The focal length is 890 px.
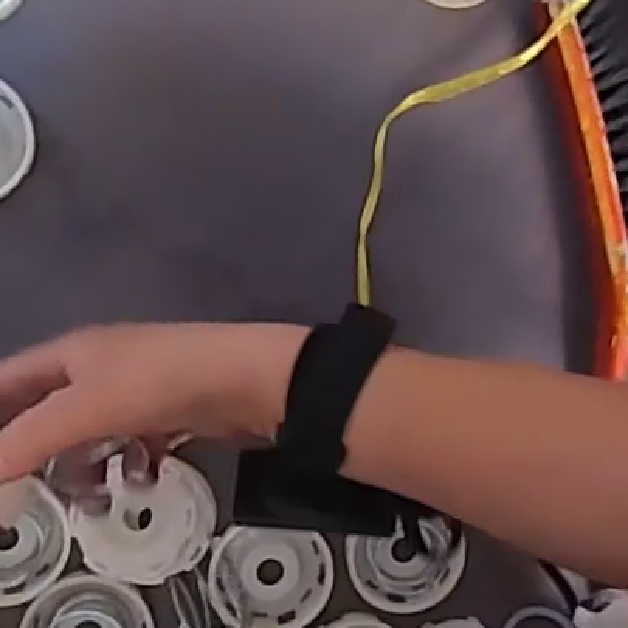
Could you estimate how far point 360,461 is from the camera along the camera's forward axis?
1.105ft

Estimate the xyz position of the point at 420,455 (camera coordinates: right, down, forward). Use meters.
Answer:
(0.040, 0.053, 0.329)

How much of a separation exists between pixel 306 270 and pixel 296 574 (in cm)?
15.7

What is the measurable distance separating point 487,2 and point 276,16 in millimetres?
108

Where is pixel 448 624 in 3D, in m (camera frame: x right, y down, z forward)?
(0.073, 0.167, 0.471)

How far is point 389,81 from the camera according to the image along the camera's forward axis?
464 millimetres

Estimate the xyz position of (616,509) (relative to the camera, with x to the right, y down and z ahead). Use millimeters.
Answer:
(101, 65, 290)

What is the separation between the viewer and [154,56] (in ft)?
1.503

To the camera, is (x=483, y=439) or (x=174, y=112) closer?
(x=483, y=439)

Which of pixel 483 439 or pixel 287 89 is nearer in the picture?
pixel 483 439

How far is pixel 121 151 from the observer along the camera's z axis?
1.506 feet

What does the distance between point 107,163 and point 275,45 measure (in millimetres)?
104

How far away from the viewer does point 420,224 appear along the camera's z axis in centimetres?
46.2

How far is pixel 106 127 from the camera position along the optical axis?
0.456m

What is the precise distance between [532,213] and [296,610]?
0.240 m

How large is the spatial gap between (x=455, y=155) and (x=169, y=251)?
154 mm

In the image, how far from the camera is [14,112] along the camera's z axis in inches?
17.31

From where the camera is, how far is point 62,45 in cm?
44.4

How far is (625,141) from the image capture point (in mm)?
436

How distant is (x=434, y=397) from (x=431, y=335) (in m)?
0.141

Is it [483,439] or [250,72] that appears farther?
[250,72]
